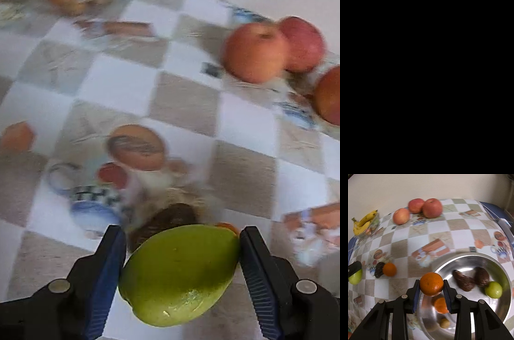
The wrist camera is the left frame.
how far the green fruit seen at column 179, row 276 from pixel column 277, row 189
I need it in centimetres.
18.9
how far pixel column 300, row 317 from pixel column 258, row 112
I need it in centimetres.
25.1
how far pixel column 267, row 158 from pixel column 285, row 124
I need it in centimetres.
5.5
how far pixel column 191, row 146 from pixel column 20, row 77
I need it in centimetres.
17.6
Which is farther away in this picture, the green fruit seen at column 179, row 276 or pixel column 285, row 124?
pixel column 285, row 124
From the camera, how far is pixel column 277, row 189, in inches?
10.0
